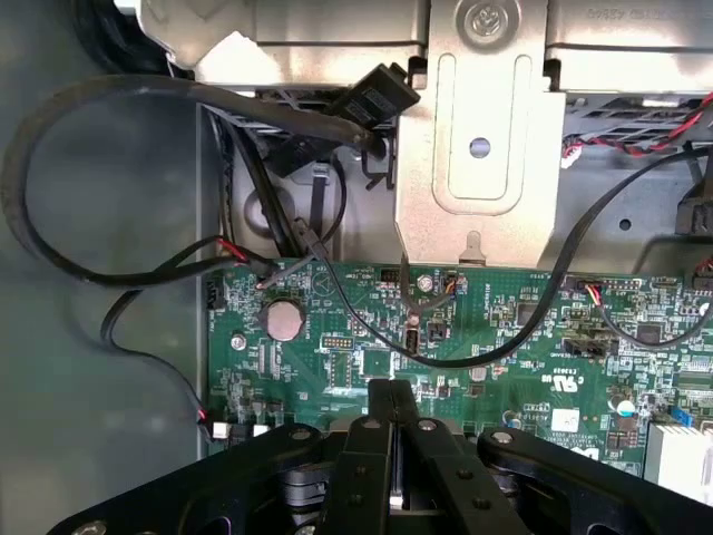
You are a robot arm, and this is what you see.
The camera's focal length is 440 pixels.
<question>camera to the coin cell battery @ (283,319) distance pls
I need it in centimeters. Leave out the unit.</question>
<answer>22</answer>
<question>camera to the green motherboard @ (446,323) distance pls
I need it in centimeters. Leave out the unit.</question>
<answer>22</answer>
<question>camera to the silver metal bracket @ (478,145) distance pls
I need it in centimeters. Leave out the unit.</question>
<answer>13</answer>
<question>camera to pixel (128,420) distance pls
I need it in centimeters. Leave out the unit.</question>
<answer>17</answer>
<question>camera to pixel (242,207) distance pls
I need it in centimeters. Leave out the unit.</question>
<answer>24</answer>
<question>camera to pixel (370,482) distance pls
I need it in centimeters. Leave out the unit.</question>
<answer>8</answer>
